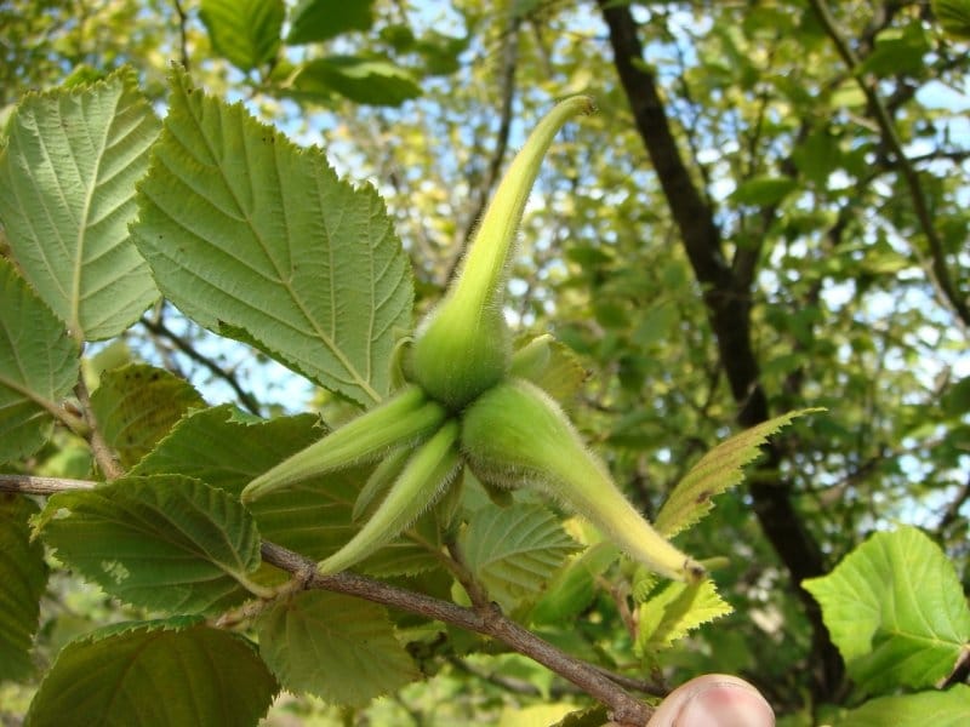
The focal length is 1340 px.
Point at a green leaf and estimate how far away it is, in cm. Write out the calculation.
Position in the image: (273, 245)
Opposite edges: (164, 131), (389, 383)
Apparent size = sqrt((389 - 164)^2 + (383 - 131)^2) = 338 px
Actual size: about 5.4 cm
Depth = focal length * actual size / apparent size = 1340 * 5.4 / 338 = 21.4 cm
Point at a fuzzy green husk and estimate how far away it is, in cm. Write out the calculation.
Position in the image: (479, 285)
Opposite edges: (440, 401), (569, 98)
Apparent size = sqrt((569 - 440)^2 + (401 - 98)^2) = 329 px
Actual size: about 4.8 cm
Depth = focal length * actual size / apparent size = 1340 * 4.8 / 329 = 19.6 cm
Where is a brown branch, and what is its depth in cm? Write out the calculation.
Position in the image: (97, 436)
Opposite edges: (78, 378), (114, 479)
Apparent size = sqrt((114 - 78)^2 + (479 - 378)^2) = 107 px
Actual size: about 1.8 cm
Depth = focal length * actual size / apparent size = 1340 * 1.8 / 107 = 22.5 cm
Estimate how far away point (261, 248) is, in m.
0.212
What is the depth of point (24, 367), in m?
0.223
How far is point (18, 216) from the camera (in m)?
0.230
